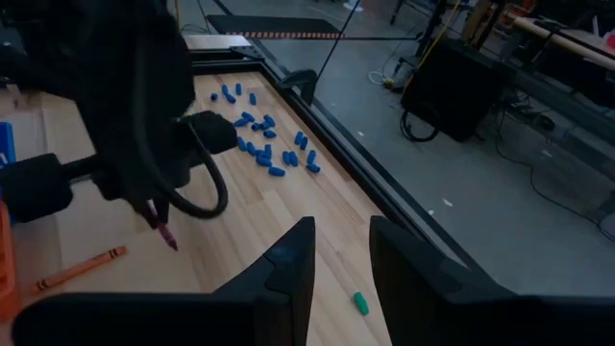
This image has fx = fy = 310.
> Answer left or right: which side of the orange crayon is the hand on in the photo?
Right.
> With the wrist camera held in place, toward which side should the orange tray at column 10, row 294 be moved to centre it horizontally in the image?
Right.
